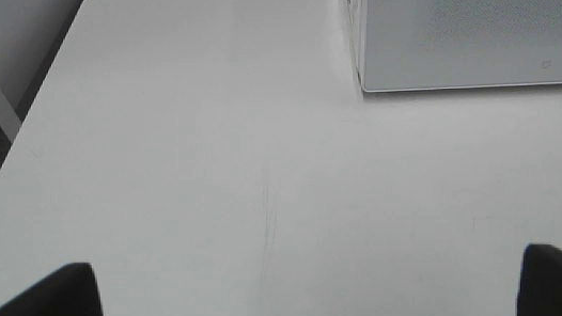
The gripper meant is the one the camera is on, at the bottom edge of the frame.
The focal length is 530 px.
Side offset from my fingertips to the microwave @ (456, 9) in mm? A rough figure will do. 130 millimeters to the right
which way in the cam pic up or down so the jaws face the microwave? up
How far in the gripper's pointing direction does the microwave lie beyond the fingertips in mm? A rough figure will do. approx. 373 millimeters
